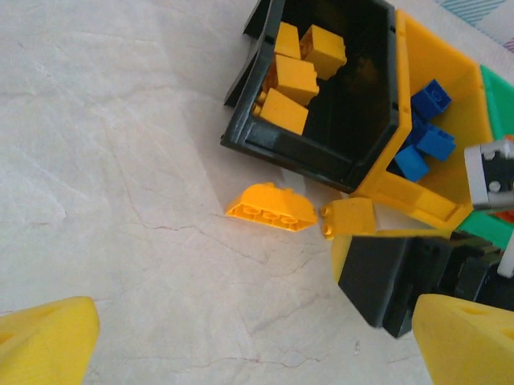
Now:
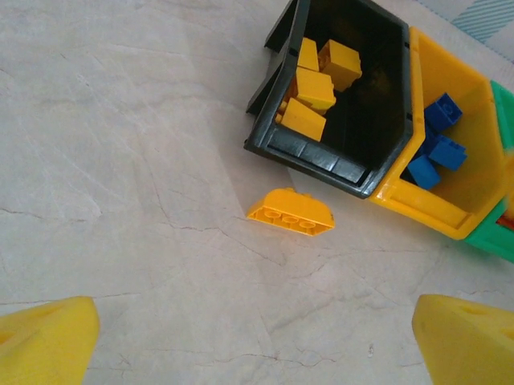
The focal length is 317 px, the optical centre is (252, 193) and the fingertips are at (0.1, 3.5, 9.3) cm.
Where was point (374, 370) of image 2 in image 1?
[360, 368]
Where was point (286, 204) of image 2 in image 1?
[265, 201]
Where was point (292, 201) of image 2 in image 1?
[271, 197]
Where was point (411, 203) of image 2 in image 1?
[398, 196]
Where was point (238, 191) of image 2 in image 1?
[216, 187]
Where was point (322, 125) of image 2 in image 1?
[304, 117]
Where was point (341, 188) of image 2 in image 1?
[324, 182]
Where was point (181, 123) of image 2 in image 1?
[154, 116]
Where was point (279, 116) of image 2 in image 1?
[258, 108]
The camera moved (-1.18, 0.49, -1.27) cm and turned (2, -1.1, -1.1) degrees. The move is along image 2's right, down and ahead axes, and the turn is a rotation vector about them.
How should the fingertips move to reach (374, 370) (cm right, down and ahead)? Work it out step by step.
In image 1: (360, 368)
Lens distortion: small
Corrected for the turn = (360, 368) rotated by (-2, 1.1, 1.1) degrees = (366, 386)
Disparity in y = 386 - 370 = 16 px
Pixels from centre = 386 - 193 = 193 px
Depth = (focal length · move down - pixels from centre · move ahead) / disparity = (317 · 0.49 - 193 · (-1.27)) / 16 = (155.33 - (-245.11)) / 16 = 400.44 / 16 = 25.0 cm
Right of the camera ≈ 9.8 cm
Down from the camera ≈ 14.2 cm
Offset = (right, down, depth) - fingertips = (9.8, 14.2, 25.0) - (0.1, 3.5, 9.3) = (9.7, 10.7, 15.7) cm
Between the fingers? no
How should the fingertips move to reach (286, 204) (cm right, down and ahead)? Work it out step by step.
In image 1: (265, 201)
Lens distortion: small
Corrected for the turn = (265, 201) rotated by (-2, 1.1, 1.1) degrees = (271, 212)
Disparity in x = 271 - 286 = -15 px
Pixels from centre = 271 - 252 = 19 px
Depth = (focal length · move right - pixels from centre · move ahead) / disparity = (317 · (-1.18) - 19 · (-1.27)) / (-15) = (-374.06 - (-24.13)) / (-15) = -349.93 / (-15) = 23.3 cm
Right of the camera = (x - centre x) · depth / focal length = (286 - 252) · 23.3 / 317 = 2.5 cm
Down from the camera = (y - centre y) · depth / focal length = (204 - 193) · 23.3 / 317 = 0.8 cm
Offset = (right, down, depth) - fingertips = (2.5, 0.8, 23.3) - (0.1, 3.5, 9.3) = (2.4, -2.7, 14.0) cm
Between the fingers? no
